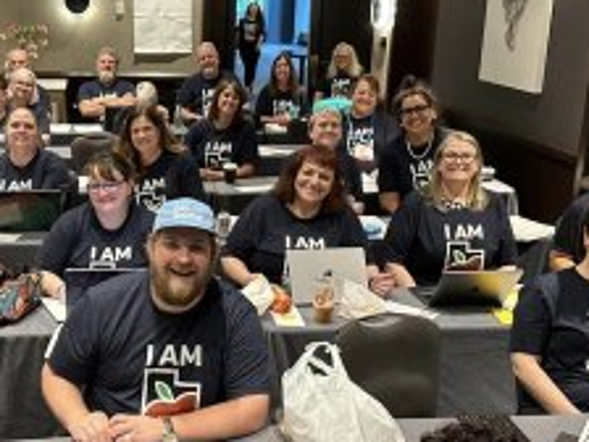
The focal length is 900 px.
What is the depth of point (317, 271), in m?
3.535
